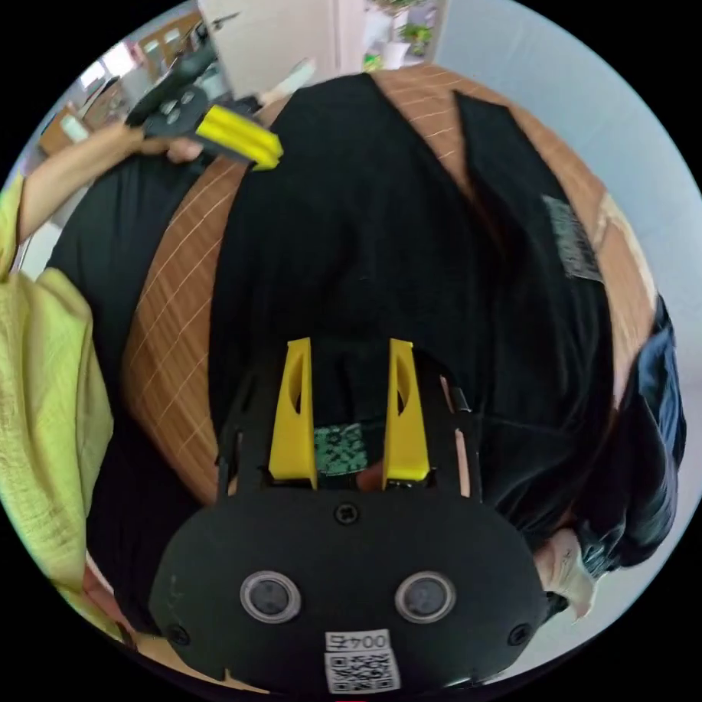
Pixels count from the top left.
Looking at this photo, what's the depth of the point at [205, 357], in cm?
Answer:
22.7
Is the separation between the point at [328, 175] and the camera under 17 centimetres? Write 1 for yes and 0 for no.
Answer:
0
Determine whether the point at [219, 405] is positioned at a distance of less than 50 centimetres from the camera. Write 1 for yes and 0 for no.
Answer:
1
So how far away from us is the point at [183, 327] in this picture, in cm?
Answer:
23.2
